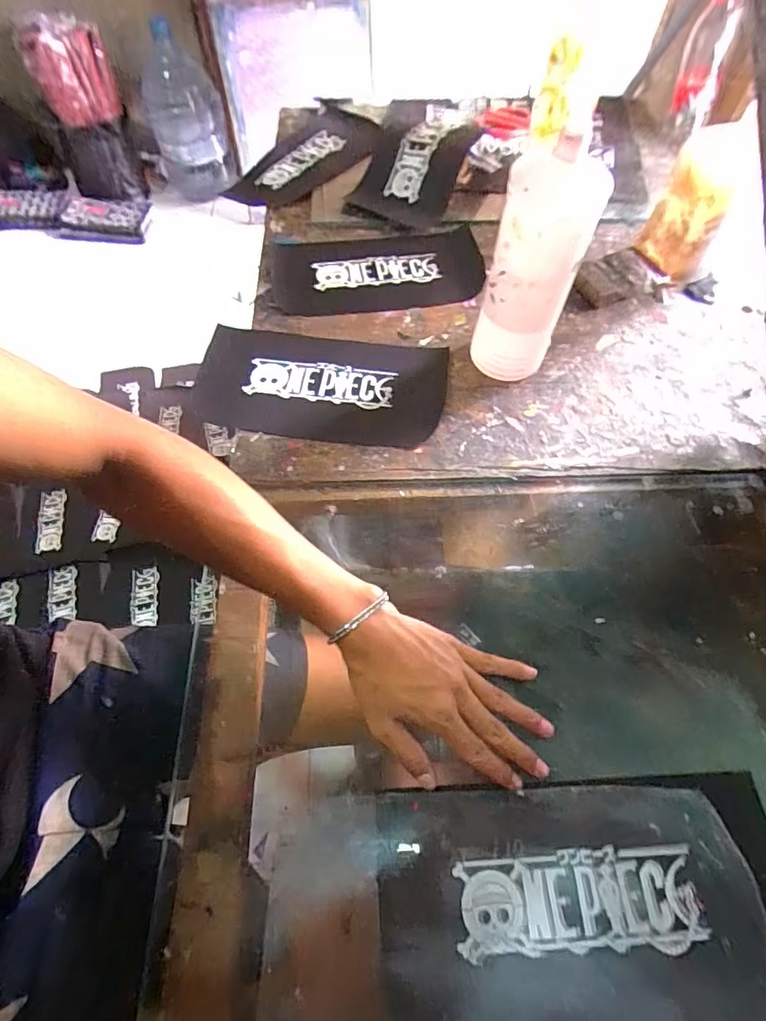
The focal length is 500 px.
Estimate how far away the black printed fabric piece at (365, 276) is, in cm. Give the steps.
Edge pixels: (271, 283), (484, 263)
True size ~ 28.6 cm
Size in the image = sqrt((484 - 271)**2 + (283 - 263)**2) = 214 px
Depth = focal length * true size / size in the image = 500 * 28.6 / 214 = 66.8 cm
